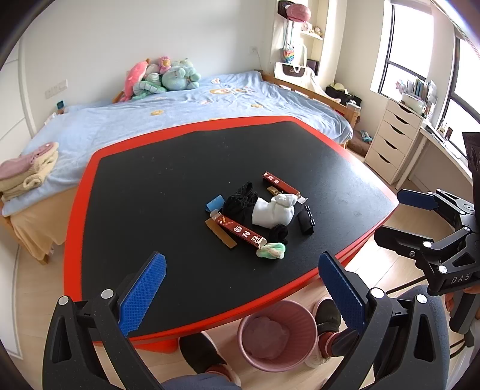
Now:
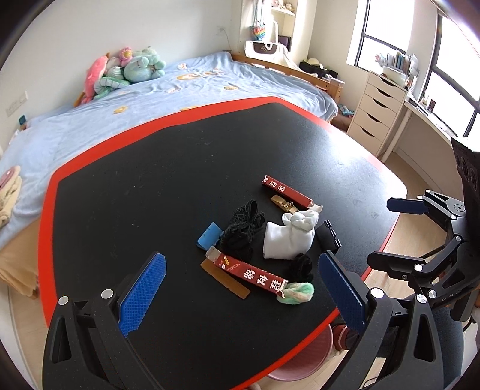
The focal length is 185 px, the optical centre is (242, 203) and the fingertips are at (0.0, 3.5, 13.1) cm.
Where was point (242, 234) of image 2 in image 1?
[237, 200]
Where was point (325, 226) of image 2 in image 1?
[305, 210]
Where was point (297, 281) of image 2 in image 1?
[273, 242]
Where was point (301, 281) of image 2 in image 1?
[276, 242]
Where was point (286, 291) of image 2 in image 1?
[263, 247]
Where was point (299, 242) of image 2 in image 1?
[279, 215]
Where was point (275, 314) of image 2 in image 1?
[253, 264]
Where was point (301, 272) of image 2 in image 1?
[277, 236]
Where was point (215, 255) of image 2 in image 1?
[217, 215]
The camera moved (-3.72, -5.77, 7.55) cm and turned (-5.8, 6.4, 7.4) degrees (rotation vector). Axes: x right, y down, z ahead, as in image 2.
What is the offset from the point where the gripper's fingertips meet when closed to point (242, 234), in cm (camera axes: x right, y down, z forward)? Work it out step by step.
Same point in image 1: (237, 200)
Lens distortion: small
With the camera's turn undone = (237, 200) rotated by (5.8, -6.4, -7.4) degrees = (215, 183)
Disparity in y = 183 - 234 = -51 px
Pixels from centre = 183 - 203 = -20 px
Depth = (focal length * move down - pixels from centre * move ahead) / disparity = (185 * (-5.77) - (-20) * 7.55) / (-51) = (-1067.45 - (-151)) / (-51) = -916.45 / (-51) = 18.0 cm
Right of the camera = (x - centre x) * depth / focal length = (242 - 242) * 18.0 / 185 = 0.0 cm
Down from the camera = (y - centre y) * depth / focal length = (234 - 203) * 18.0 / 185 = 3.0 cm
From the fingertips = (right, down, depth) - fingertips = (0.0, 3.0, 18.0) - (0.0, 3.5, 13.1) = (0.0, -0.5, 4.9) cm
Between the fingers? no
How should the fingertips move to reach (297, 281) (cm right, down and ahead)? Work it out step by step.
Same point in image 1: (273, 242)
Lens distortion: too large to triangulate
Depth by eye: about 17.5 cm
Right of the camera: about 5.8 cm
Down from the camera: about 8.2 cm
From the fingertips = (right, down, depth) - fingertips = (5.8, 8.2, 17.5) - (0.0, 3.5, 13.1) = (5.8, 4.7, 4.4) cm
Between the fingers? no
